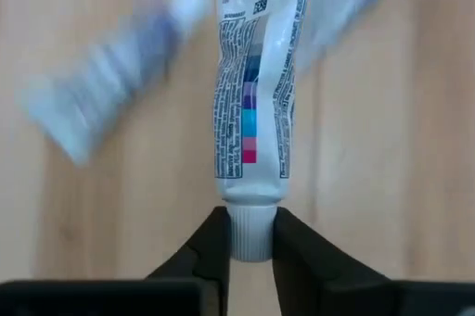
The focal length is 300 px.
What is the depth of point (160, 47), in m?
0.133
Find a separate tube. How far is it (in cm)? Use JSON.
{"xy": [76, 103], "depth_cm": 13.0}
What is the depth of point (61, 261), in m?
0.139
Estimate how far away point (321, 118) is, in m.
0.144
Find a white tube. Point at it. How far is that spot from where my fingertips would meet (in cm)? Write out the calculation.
Where the fingertips would meet: pixel (251, 220), depth ~ 10.9 cm
White tube: pixel (260, 22), depth ~ 9.1 cm
Forward = object depth - fingertip depth = 9.1 - 10.9 = -1.8 cm
Right of the fingertips ~ 0.1 cm
Down from the fingertips ~ -6.3 cm
Total distance = sqrt(forward**2 + right**2 + down**2) = sqrt((-1.8)**2 + 0.1**2 + (-6.3)**2) = 6.6 cm
